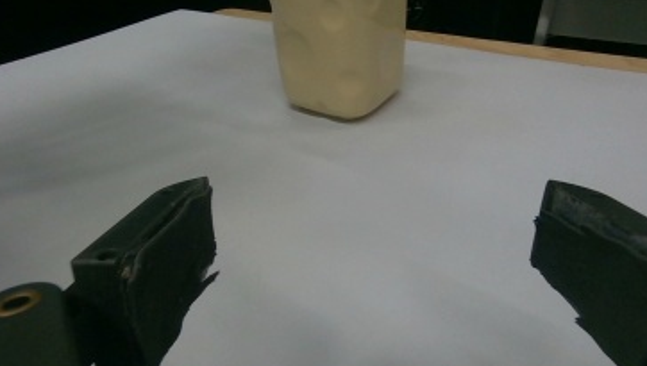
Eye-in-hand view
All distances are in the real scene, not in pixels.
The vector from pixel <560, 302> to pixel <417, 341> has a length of 0.066 m.
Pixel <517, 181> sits 0.230 m from the camera.
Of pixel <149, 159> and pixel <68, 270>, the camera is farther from pixel <149, 159>.
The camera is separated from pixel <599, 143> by 0.252 m.
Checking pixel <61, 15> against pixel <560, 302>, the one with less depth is pixel <560, 302>.
